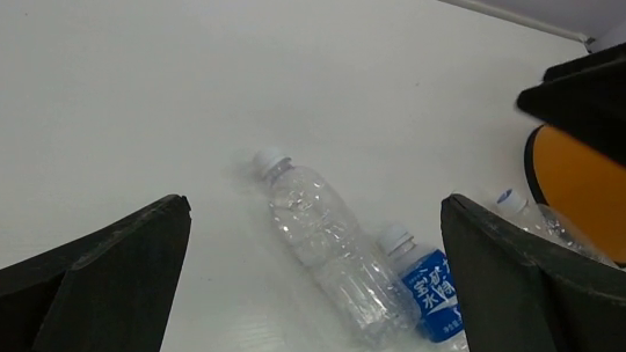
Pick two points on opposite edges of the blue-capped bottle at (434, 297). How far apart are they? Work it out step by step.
Physical size ≈ 14.2 cm
Endpoints: (400, 225), (459, 348)
Size in pixels = √((459 − 400)² + (348 − 225)²) = 136 px
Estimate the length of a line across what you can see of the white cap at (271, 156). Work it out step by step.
Physical size ≈ 3.1 cm
Endpoints: (255, 168), (281, 150)
Size in pixels = √((281 − 255)² + (168 − 150)²) = 32 px
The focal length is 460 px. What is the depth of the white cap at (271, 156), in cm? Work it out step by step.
Distance = focal length × physical size ÷ size in pixels = 460 × 3.1 ÷ 32 = 44.6 cm
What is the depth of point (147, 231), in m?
0.116
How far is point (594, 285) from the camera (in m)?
0.073
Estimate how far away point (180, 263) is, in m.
0.143
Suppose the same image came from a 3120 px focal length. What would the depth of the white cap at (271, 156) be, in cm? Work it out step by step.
Distance = focal length × physical size ÷ size in pixels = 3120 × 3.1 ÷ 32 = 302.2 cm
